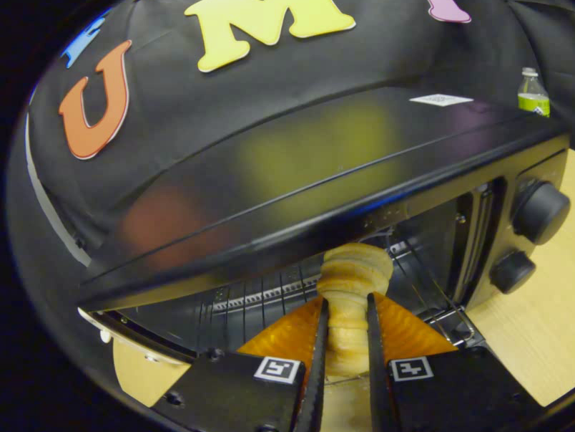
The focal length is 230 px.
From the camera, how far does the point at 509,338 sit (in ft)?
0.342

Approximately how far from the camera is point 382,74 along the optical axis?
0.357 metres

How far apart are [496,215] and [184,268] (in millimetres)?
132

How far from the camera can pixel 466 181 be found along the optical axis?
58mm

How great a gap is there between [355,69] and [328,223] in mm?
451

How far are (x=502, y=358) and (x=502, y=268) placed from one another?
0.109 metres

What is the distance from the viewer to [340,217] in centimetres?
6.5

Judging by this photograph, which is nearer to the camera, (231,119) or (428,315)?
(428,315)

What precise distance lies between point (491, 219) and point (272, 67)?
1.487 ft

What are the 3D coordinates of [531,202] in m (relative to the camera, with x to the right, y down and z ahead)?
(0.109, -0.007, 0.063)

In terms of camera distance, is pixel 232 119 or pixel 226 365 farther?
pixel 232 119

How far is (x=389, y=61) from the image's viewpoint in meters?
0.342

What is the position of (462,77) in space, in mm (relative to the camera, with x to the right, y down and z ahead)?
(388, -395, 348)

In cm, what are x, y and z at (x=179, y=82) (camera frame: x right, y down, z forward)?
(-25.1, -30.3, 36.8)

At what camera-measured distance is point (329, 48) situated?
1.119 ft

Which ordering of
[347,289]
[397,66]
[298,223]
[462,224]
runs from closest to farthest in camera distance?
1. [298,223]
2. [462,224]
3. [347,289]
4. [397,66]

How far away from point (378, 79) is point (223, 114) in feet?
1.021

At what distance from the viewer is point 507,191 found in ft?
0.208

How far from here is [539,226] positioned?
59 millimetres

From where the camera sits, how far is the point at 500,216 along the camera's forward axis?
2.86 inches

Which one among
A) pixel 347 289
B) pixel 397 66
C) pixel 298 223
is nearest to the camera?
pixel 298 223

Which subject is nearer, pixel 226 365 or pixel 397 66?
pixel 226 365

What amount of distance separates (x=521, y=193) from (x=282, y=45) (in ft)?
1.584
